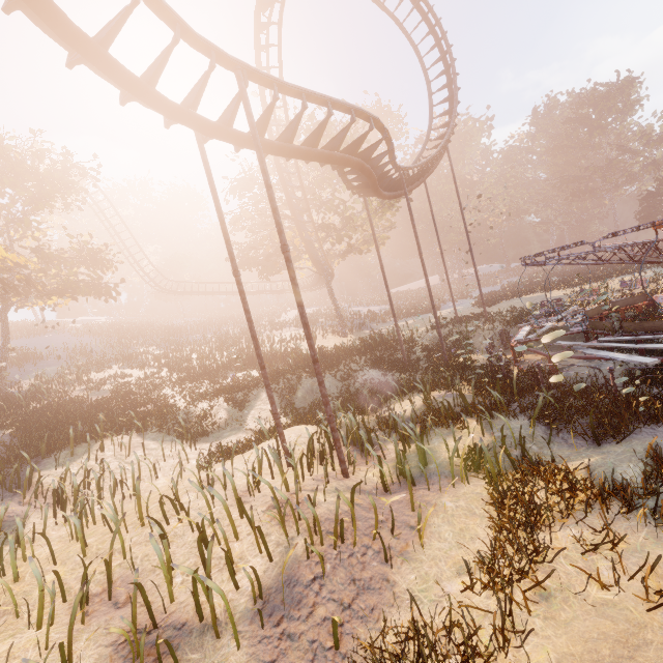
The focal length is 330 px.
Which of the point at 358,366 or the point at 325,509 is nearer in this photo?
the point at 325,509

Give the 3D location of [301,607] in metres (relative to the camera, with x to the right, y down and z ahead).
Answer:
(-0.42, 3.96, 4.75)

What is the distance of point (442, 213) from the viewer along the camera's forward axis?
64.1 metres

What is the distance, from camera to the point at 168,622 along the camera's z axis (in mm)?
4824

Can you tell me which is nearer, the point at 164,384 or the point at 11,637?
the point at 11,637

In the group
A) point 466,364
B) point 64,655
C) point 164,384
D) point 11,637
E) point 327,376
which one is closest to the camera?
point 64,655

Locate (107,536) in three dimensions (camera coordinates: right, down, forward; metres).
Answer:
(-4.92, 4.49, 7.28)

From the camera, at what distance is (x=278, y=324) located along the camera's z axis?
4016 centimetres

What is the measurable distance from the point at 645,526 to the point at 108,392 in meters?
22.8

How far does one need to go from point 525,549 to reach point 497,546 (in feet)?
1.60

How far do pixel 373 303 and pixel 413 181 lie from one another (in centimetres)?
3767

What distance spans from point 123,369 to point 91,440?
49.3 ft

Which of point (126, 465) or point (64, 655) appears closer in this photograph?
point (64, 655)

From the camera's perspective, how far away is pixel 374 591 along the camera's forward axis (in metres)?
4.91

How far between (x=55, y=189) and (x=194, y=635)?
26071mm

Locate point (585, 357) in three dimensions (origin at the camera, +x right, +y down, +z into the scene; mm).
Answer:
(7606, 790, 9914)

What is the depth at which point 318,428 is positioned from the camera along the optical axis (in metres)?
11.6

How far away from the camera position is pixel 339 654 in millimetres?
4164

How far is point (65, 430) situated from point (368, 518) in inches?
540

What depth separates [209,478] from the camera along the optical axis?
864cm

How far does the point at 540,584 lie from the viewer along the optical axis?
418 centimetres

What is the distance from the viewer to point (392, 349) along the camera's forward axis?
1945 cm

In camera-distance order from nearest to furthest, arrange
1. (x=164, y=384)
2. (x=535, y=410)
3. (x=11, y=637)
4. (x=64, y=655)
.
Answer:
(x=64, y=655) → (x=11, y=637) → (x=535, y=410) → (x=164, y=384)
